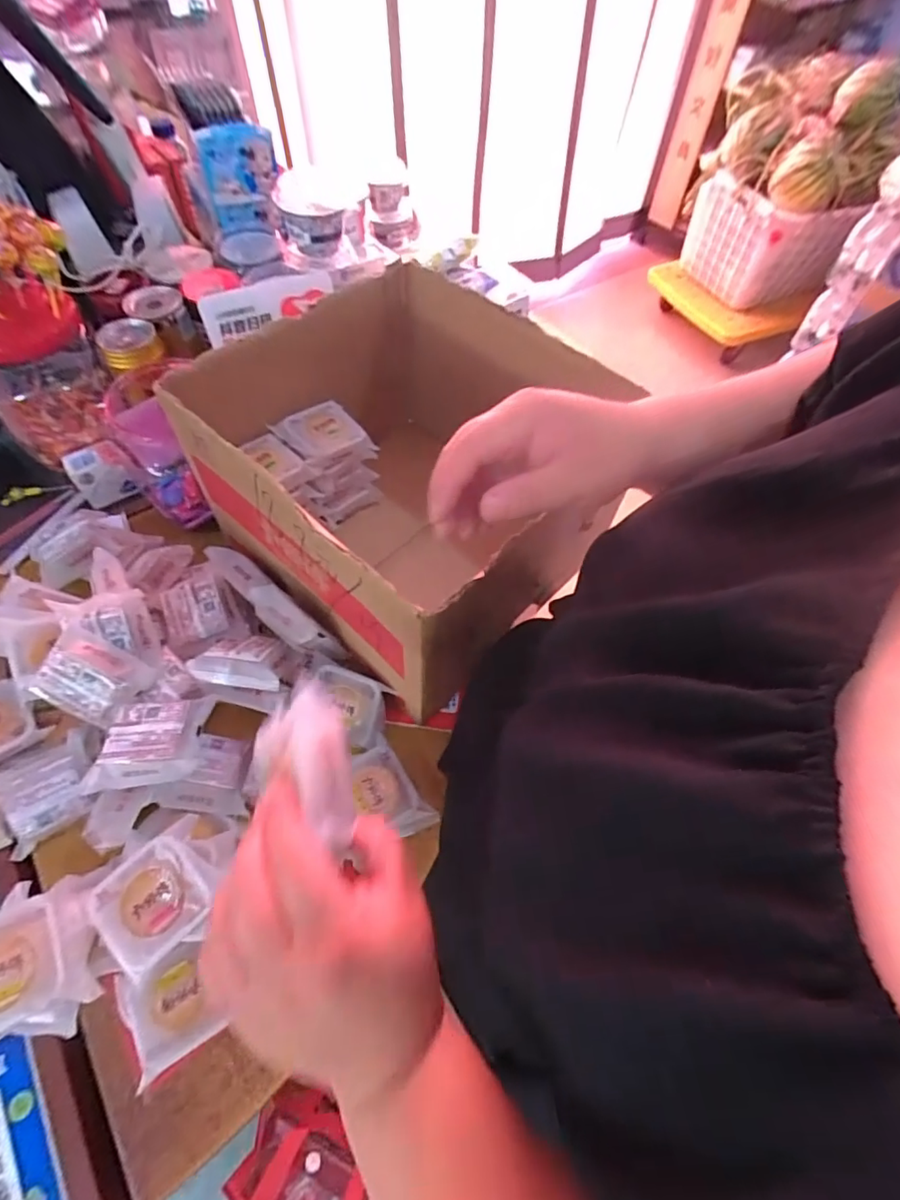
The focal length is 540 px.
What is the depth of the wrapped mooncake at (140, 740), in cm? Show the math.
Edges: (84, 793), (213, 699)
Real span ≈ 13.2 cm
Span in the image = √((213 − 84)² + (793 − 699)²) = 160 px
Distance from the camera = focal length × real span / span in the image = 540 × 13.2 / 160 = 44.5 cm
